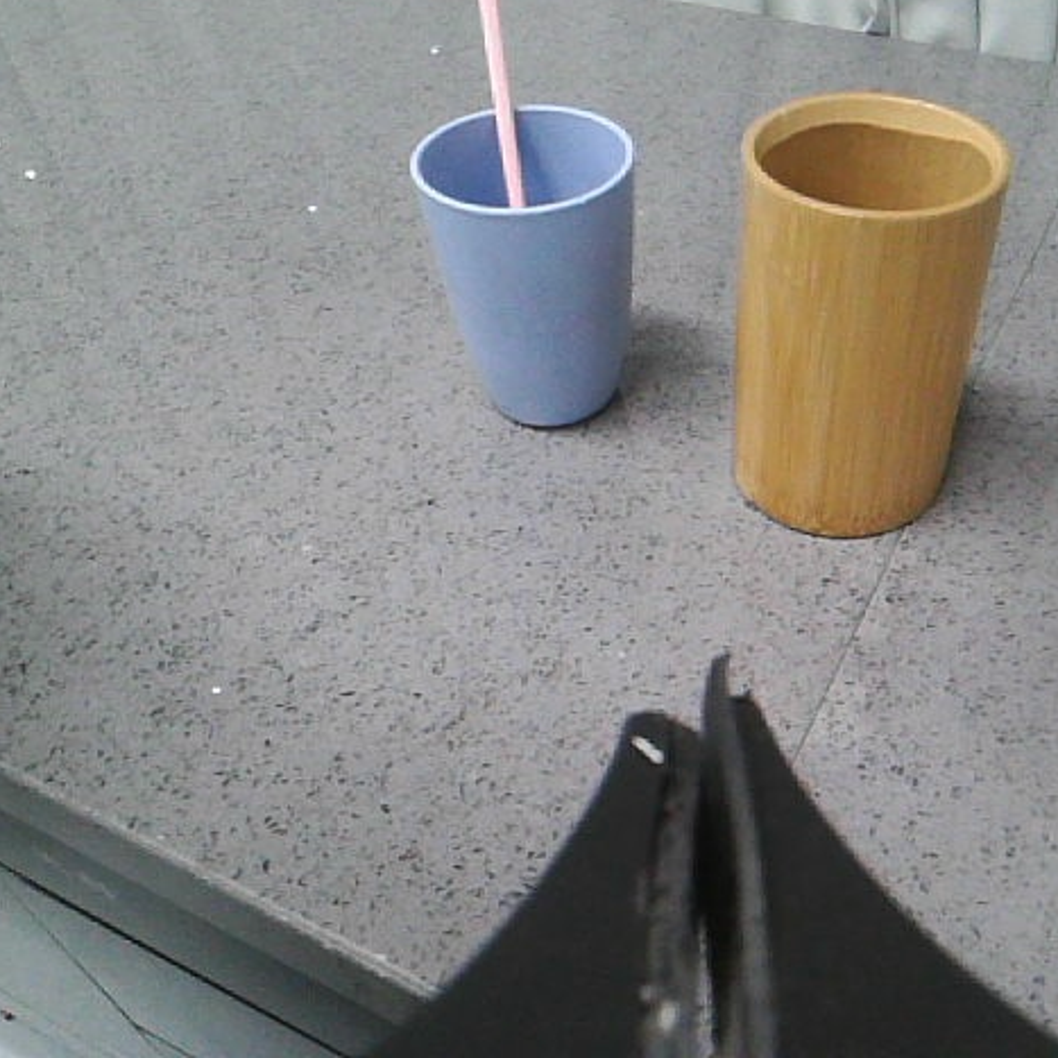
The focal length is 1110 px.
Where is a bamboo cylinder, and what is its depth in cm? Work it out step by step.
Position in the image: (871, 191)
Edges: (862, 534), (879, 93)
Apparent span = sqrt((879 - 862)^2 + (534 - 93)^2) = 441 px
Physical span: about 14.9 cm
Distance from the camera = focal length * physical span / apparent span = 1110 * 14.9 / 441 = 37.5 cm
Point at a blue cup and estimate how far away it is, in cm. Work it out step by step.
Position in the image: (538, 275)
Edges: (522, 109), (522, 422)
Apparent span = 422 - 109 = 313 px
Physical span: about 11.8 cm
Distance from the camera = focal length * physical span / apparent span = 1110 * 11.8 / 313 = 41.8 cm
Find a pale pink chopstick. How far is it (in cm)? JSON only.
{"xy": [513, 157], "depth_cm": 41.7}
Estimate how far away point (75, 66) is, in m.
0.712
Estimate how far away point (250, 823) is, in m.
0.324
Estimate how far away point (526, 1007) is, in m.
0.066
